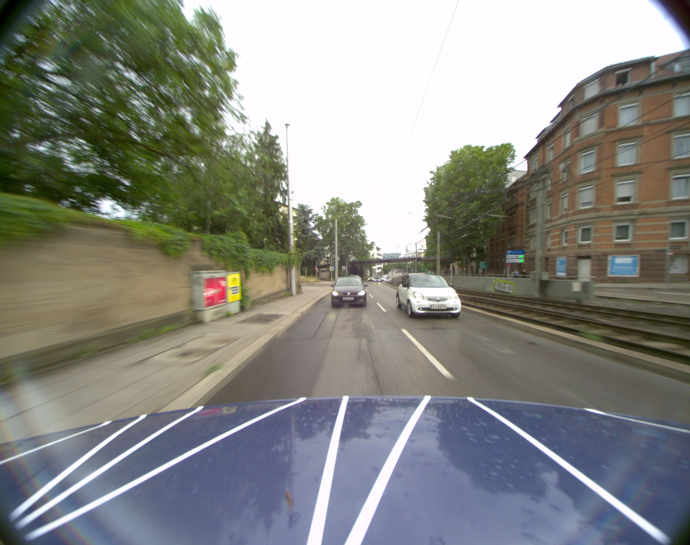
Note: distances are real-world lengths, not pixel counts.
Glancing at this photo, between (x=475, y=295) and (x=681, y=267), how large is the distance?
63.3 feet

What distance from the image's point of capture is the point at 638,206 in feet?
68.9

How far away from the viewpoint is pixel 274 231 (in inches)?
648

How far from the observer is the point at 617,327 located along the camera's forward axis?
7.26 meters

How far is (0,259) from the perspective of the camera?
10.4ft

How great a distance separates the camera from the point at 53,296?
12.3ft

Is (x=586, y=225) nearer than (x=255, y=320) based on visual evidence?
No

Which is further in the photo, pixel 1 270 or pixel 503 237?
pixel 503 237

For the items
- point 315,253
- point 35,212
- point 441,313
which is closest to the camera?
point 35,212

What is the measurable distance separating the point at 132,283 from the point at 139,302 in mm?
445

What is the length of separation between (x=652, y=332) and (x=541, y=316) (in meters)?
2.56

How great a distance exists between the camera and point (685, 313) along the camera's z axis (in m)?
8.72

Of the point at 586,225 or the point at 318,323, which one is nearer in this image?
the point at 318,323

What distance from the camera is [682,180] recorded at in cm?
2023

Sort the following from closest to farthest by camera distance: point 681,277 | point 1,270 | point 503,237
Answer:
point 1,270, point 681,277, point 503,237

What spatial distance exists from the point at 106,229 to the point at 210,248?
9.83ft

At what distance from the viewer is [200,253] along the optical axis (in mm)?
7123

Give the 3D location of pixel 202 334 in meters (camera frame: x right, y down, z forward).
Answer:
(-3.60, 1.50, 6.06)

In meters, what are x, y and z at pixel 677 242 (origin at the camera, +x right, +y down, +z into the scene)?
(27.67, -2.72, 20.22)

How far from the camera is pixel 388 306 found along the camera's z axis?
11.9 m

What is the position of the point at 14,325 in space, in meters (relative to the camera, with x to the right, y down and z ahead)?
(-4.54, 0.69, 3.32)

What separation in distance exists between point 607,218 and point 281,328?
99.8 ft

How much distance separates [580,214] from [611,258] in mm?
4788
